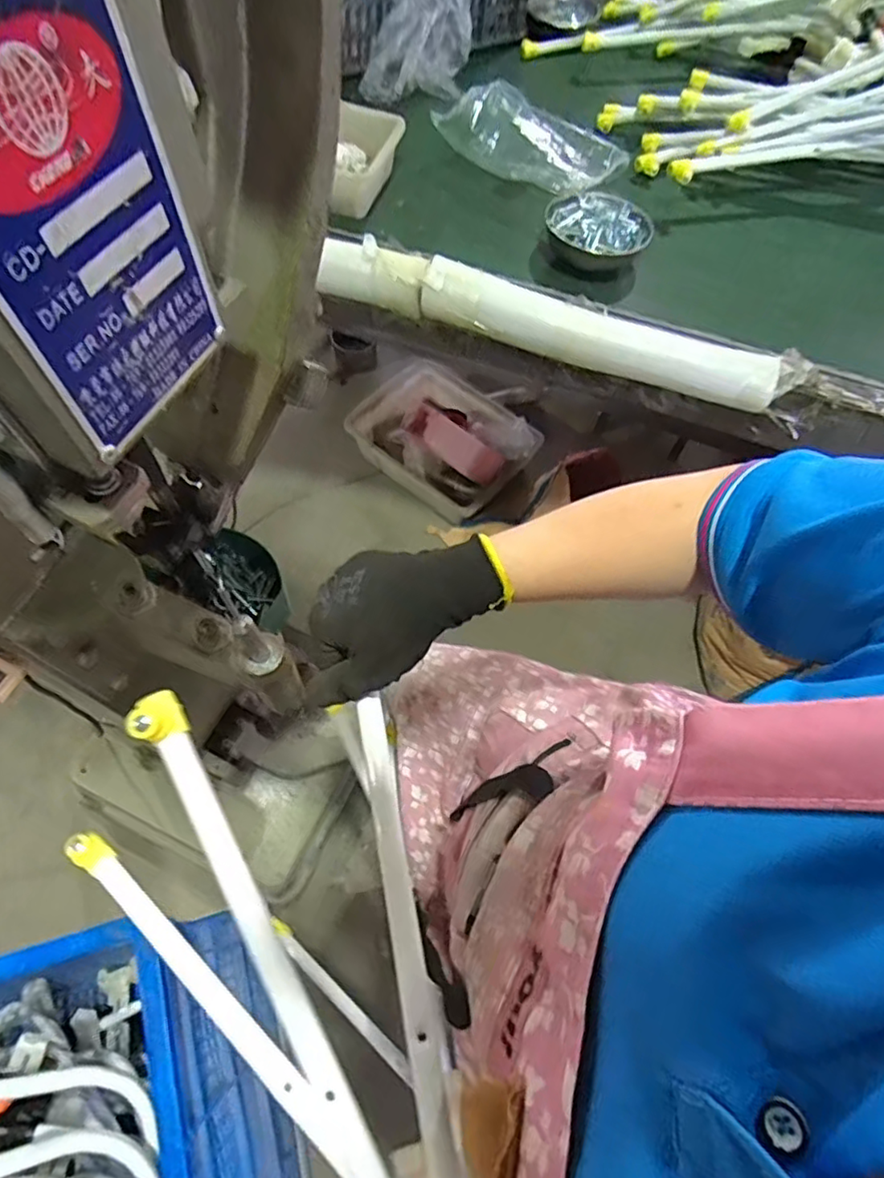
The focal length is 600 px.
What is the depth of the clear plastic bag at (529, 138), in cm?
90.7
